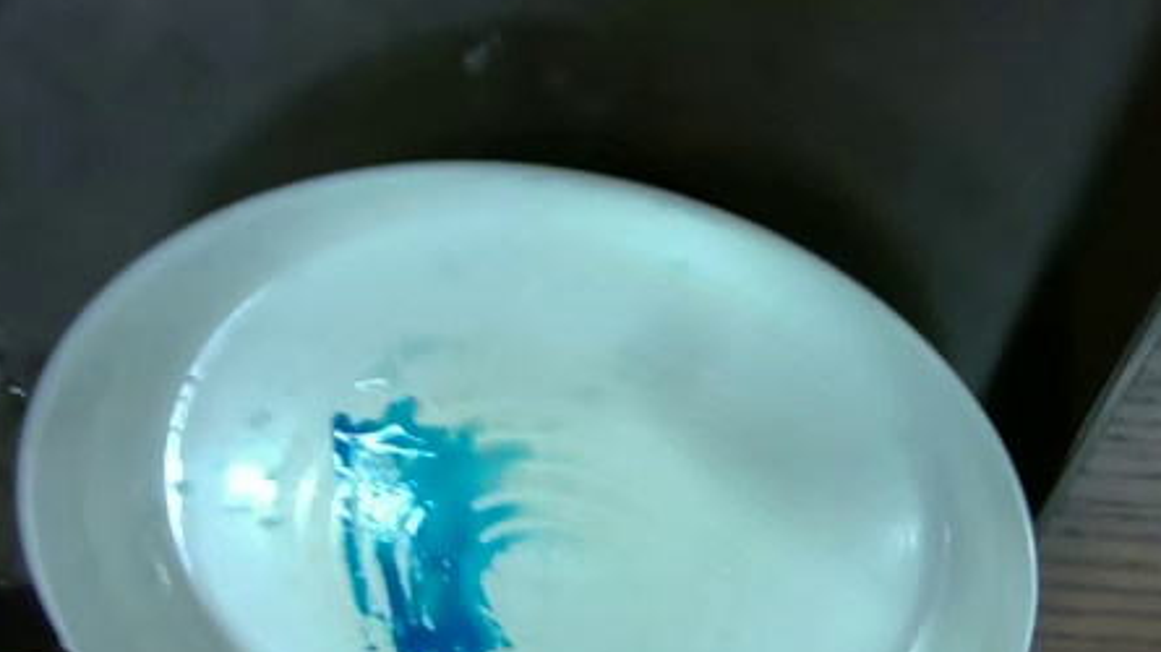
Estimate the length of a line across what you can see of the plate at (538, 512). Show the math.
Real size ≈ 17.1 cm
Edges: (19, 518), (1029, 518)
Apparent size = 1029 - 19 = 1010 px
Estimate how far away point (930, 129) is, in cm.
12.4
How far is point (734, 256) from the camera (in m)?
0.125
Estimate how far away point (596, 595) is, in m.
0.175
